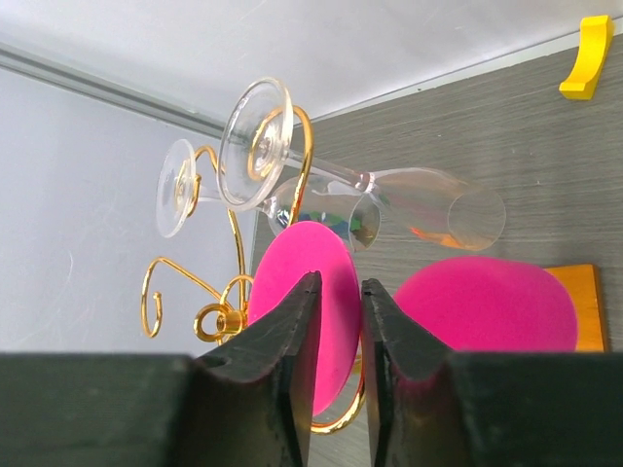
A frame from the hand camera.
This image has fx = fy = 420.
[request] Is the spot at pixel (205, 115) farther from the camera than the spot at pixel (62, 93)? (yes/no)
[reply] yes
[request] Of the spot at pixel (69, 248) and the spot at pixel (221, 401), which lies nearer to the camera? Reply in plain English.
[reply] The closer one is the spot at pixel (221, 401).
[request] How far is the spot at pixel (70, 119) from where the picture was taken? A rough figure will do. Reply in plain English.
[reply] It's 74 cm away.
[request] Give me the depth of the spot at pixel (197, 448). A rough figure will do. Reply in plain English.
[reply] I'd estimate 4 cm.
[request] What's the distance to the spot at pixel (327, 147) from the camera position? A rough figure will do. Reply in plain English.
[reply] I'd estimate 73 cm.
